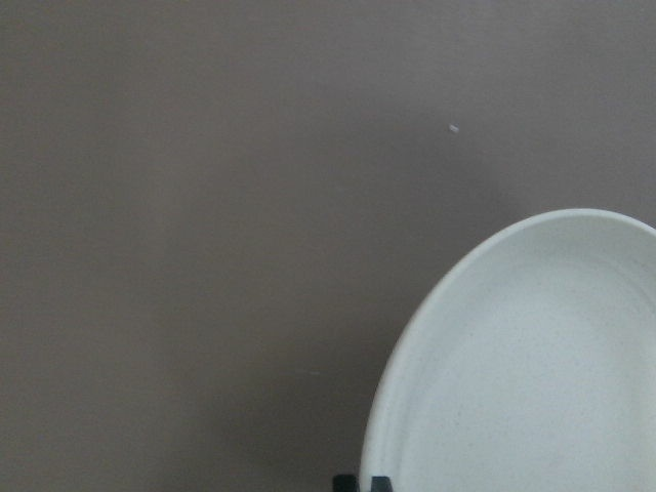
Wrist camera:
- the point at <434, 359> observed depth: 18 centimetres.
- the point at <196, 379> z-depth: 22 centimetres.
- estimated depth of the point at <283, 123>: 23 centimetres.
